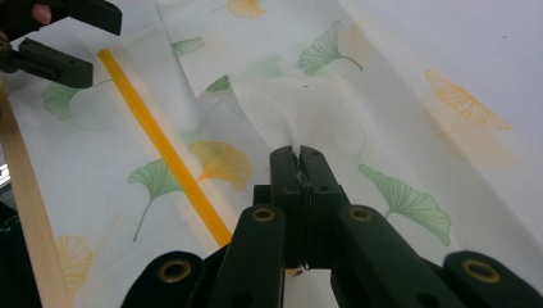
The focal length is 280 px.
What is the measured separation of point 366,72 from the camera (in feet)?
0.751

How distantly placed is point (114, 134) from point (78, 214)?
0.224ft

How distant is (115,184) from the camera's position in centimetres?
20.5

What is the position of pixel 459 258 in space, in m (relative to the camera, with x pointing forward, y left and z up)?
(0.061, -0.041, -0.023)

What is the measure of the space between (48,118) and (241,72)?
176 mm

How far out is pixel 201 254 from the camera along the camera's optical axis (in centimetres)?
17.3

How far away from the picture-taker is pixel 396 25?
25.3cm

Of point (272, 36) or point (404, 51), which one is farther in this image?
point (272, 36)

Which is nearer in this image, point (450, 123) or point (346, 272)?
point (346, 272)

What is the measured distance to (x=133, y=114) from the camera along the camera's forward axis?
0.236 m

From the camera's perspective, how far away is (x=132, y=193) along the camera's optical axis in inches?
7.87

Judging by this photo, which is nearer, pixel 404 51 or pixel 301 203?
pixel 301 203

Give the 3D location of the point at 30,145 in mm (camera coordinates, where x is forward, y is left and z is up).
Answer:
(233, 203, 7)

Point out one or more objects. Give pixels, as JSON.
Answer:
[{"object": "cloth", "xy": [282, 121]}]

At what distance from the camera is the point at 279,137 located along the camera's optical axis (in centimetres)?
14.6

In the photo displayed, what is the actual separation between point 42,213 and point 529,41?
402mm

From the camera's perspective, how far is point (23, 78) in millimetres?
271

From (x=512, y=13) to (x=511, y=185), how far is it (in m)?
0.173
